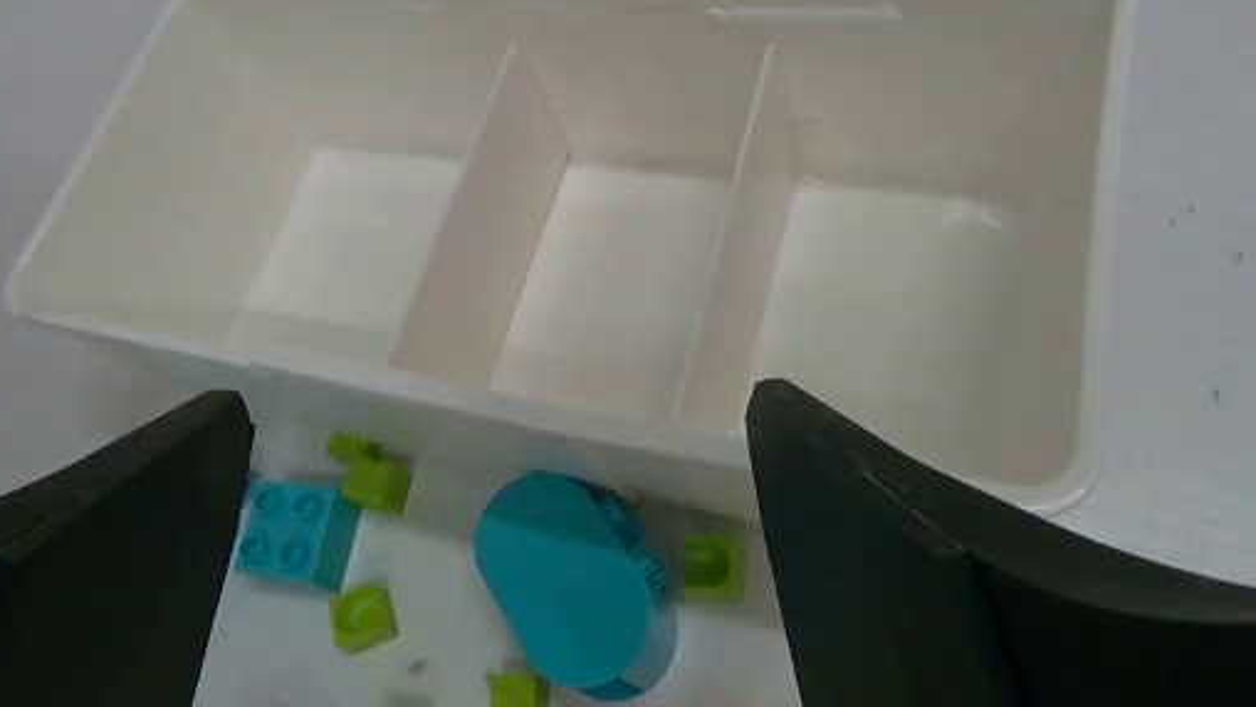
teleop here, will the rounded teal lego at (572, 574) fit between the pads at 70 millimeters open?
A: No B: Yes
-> B
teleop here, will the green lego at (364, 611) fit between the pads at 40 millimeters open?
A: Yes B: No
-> A
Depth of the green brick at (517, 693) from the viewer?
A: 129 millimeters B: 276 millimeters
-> B
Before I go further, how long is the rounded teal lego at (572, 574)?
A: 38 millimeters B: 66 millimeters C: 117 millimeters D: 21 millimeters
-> B
